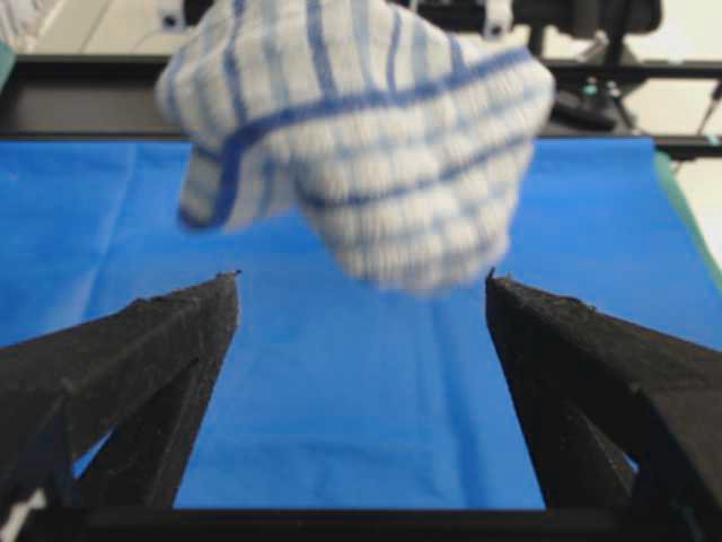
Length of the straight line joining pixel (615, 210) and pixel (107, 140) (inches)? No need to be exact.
about 20 in
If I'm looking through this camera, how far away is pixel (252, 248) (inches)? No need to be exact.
about 24 in
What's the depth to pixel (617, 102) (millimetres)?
about 834 mm
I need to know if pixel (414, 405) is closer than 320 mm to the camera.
no
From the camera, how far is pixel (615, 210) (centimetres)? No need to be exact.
about 66 cm
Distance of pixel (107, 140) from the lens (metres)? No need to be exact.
about 0.73 m
